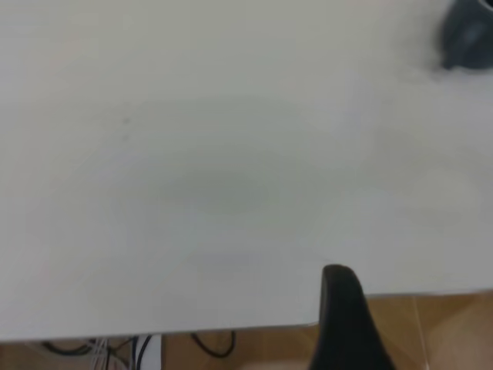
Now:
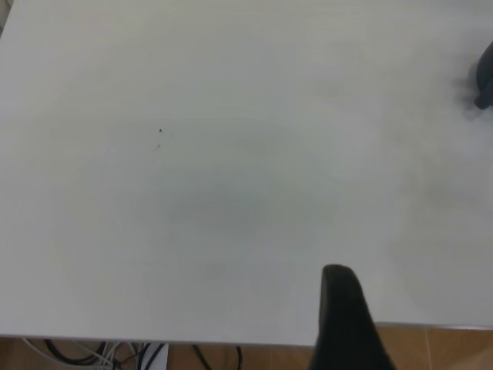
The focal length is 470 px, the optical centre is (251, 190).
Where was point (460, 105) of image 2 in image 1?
[428, 68]
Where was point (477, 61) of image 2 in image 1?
[442, 21]
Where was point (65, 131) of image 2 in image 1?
[26, 126]
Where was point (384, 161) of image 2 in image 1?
[356, 131]
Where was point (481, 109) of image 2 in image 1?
[448, 70]
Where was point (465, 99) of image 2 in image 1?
[433, 61]
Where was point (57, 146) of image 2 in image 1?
[19, 142]
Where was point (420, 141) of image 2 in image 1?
[391, 108]
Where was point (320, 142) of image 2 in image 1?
[291, 117]
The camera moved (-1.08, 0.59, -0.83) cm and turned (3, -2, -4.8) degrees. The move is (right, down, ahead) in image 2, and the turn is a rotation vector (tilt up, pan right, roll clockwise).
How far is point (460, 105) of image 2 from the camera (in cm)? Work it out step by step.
In image 1: (428, 68)
Lens distortion: small
Corrected for the turn = (428, 68) rotated by (-3, 2, 4.8) degrees = (453, 108)
Disparity in x = 453 − 460 = -7 px, too small to triangulate
Depth ≈ 58.5 cm
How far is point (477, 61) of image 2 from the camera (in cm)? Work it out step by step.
In image 1: (442, 21)
Lens distortion: small
Corrected for the turn = (442, 21) rotated by (-3, 2, 4.8) degrees = (471, 63)
Disparity in x = 471 − 477 = -6 px, too small to triangulate
Depth ≈ 61.5 cm
